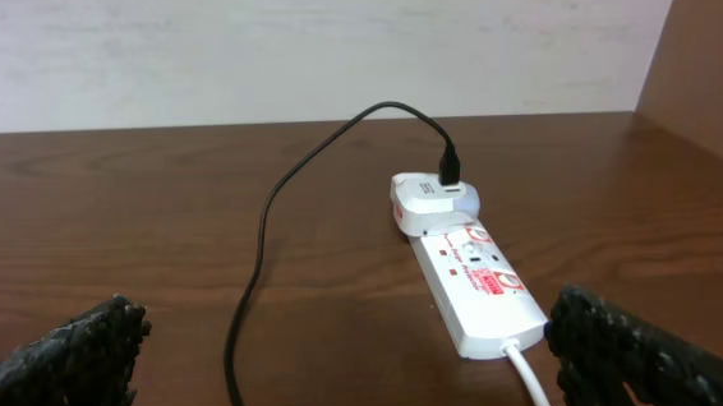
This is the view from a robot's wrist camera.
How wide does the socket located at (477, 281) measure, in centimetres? 6.4
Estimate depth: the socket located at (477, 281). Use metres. 0.303
